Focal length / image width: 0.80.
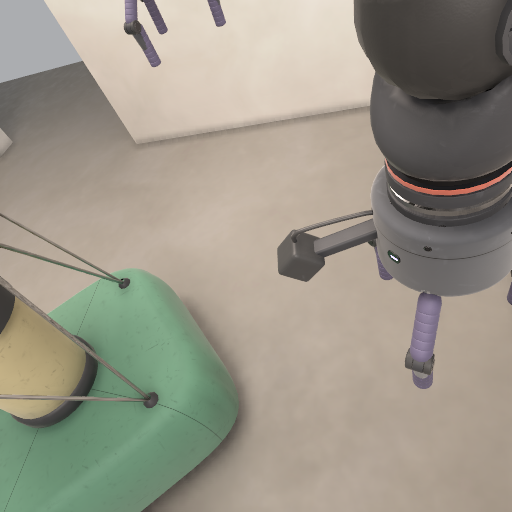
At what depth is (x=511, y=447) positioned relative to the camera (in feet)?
2.19

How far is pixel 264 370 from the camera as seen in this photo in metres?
0.89

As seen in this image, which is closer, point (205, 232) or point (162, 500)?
point (162, 500)

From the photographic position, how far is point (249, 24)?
1.22 metres

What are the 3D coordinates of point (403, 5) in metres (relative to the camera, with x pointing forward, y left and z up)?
(0.137, -0.049, 0.083)

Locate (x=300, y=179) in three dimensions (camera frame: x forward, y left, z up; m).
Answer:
(1.236, -0.133, 0.229)

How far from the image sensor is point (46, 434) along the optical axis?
2.375 feet

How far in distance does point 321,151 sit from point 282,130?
0.21m

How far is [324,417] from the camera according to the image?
78.9 cm

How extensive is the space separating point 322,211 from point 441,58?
993mm

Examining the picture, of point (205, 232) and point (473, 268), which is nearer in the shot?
point (473, 268)

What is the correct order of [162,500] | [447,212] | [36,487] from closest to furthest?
[447,212]
[36,487]
[162,500]

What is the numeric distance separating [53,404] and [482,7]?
0.79 meters

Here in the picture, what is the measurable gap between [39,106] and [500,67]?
8.673 feet

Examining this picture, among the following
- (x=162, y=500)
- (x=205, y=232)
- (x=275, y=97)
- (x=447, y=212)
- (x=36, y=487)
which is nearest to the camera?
(x=447, y=212)

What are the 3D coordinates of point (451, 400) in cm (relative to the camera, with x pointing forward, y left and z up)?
(73.8, -35.0, -25.9)

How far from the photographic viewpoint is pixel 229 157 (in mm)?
1423

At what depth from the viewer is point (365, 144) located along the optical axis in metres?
1.24

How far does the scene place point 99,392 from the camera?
2.441 ft

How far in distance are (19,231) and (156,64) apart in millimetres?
1304

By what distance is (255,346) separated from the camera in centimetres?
93.1

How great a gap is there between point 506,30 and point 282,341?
32.73 inches
